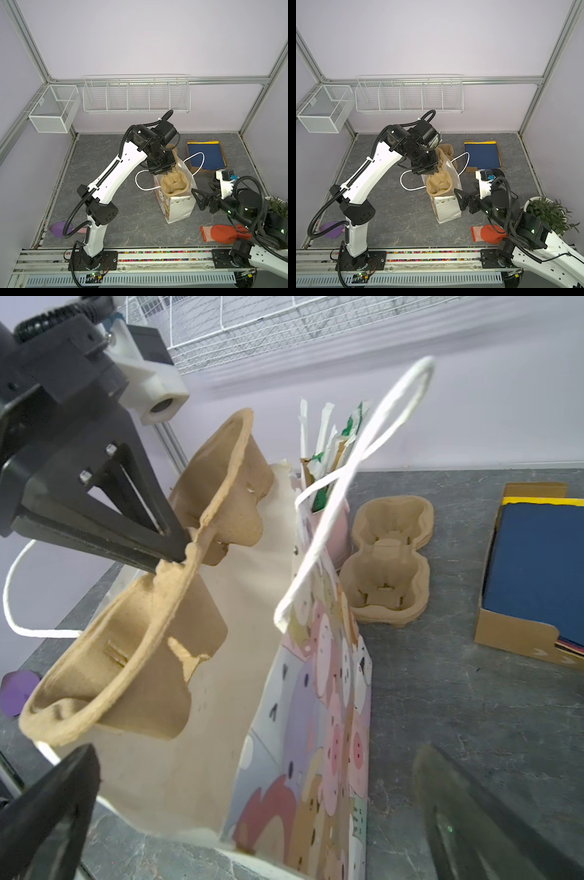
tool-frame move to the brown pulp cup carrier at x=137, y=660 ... Left: 4.5 centimetres, up: 0.2 centimetres, forward: 4.1 centimetres
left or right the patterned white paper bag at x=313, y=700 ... Right
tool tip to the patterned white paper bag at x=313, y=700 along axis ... 7.8 centimetres
